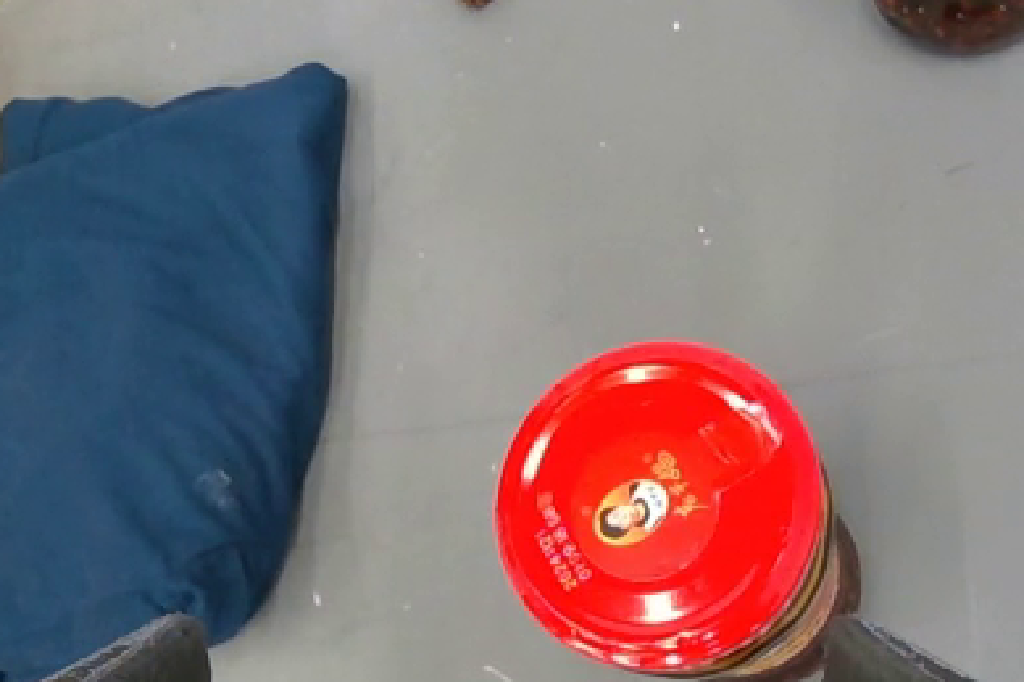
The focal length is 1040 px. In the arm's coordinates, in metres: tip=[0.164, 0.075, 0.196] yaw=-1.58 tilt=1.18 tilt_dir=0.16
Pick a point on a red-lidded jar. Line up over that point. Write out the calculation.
Red-lidded jar: pixel (677, 543)
Going straight down, the gripper lands at: (623, 676)
Gap right in the picture ~ 0.013 m
Gap up in the picture ~ 0.025 m
Picture right, in the arm's axes = (cos(yaw), sin(yaw)) = (cos(-1.58), sin(-1.58)) = (-0.009, -1.000)
Picture up, in the arm's axes = (-sin(yaw), cos(yaw)) = (1.000, -0.009)
Move = gap right * picture right + gap up * picture up = 0.013 * (-0.009, -1.000) + 0.025 * (1.000, -0.009) = (0.025, -0.013) m
Target = tip + move = (0.164, 0.075) + (0.025, -0.013) = (0.189, 0.062) m
Distance to move = sqrt(0.025**2 + (-0.013)**2) = 0.028 m
Lined up to begin with (within 0.02 m)? 0.028 >= 0.02, so no
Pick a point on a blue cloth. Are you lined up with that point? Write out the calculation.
Blue cloth: pixel (146, 259)
Going straight down, the gripper lands at: (623, 676)
Gap right in the picture ~ -0.217 m
Gap up in the picture ~ 0.178 m
Picture right, in the arm's axes = (cos(yaw), sin(yaw)) = (cos(-1.58), sin(-1.58)) = (-0.009, -1.000)
Picture up, in the arm's axes = (-sin(yaw), cos(yaw)) = (1.000, -0.009)
Move = gap right * picture right + gap up * picture up = -0.217 * (-0.009, -1.000) + 0.178 * (1.000, -0.009) = (0.180, 0.215) m
Target = tip + move = (0.164, 0.075) + (0.180, 0.215) = (0.344, 0.290) m
Distance to move = sqrt(0.180**2 + 0.215**2) = 0.280 m
Lined up (within 0.02 m)? 0.280 >= 0.02, so no
